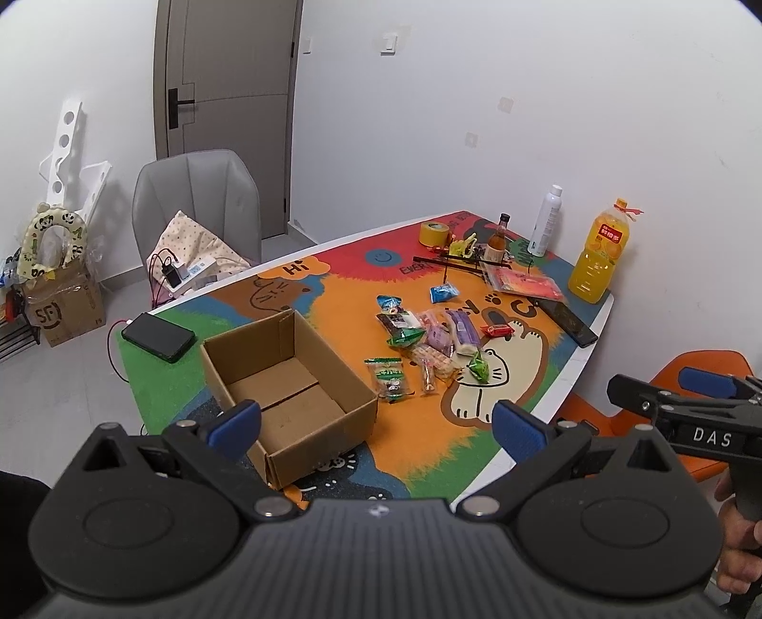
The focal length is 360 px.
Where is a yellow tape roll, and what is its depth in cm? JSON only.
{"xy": [436, 233], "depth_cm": 94.9}
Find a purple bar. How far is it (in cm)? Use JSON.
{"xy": [463, 331], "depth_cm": 65.3}
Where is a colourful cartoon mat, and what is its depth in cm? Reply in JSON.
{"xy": [419, 443], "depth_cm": 49.2}
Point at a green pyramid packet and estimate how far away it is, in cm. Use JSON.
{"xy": [478, 369], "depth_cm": 58.6}
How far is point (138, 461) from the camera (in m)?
0.068
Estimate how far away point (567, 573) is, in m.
0.038
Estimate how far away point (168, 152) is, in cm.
159.5
